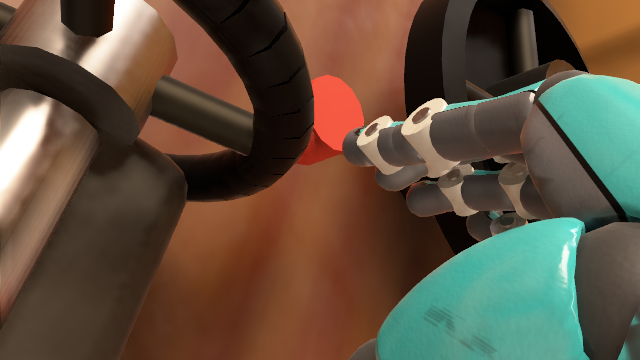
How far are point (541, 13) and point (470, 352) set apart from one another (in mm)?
313

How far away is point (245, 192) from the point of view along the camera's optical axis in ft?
0.571

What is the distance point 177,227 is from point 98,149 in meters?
0.088

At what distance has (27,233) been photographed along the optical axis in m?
0.121

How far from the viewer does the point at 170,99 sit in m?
0.149

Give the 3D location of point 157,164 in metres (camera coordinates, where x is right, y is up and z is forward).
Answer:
(-0.045, 0.004, 0.159)

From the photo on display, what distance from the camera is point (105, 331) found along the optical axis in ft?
0.455

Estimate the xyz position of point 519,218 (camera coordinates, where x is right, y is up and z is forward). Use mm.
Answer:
(45, -9, 128)

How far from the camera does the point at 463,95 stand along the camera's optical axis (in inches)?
9.31

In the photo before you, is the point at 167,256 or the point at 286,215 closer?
the point at 167,256

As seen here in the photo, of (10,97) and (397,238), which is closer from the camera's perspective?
(10,97)

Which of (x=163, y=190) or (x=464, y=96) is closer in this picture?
(x=163, y=190)

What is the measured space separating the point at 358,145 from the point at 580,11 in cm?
44.3

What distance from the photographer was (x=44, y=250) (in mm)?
133

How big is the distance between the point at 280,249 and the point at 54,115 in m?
0.144

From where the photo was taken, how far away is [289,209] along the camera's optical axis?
26.8 centimetres

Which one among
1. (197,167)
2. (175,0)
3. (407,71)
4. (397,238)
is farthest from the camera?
(397,238)

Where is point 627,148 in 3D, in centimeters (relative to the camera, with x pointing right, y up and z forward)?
(3.4, 0.3, 6.3)

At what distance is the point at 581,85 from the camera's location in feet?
0.254

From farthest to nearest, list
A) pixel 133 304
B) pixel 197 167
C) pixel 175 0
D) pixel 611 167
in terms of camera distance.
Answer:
pixel 197 167
pixel 133 304
pixel 175 0
pixel 611 167

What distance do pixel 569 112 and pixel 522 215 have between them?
5.4 centimetres

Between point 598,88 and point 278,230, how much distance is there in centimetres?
19.7

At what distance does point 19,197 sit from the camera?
12.0 cm
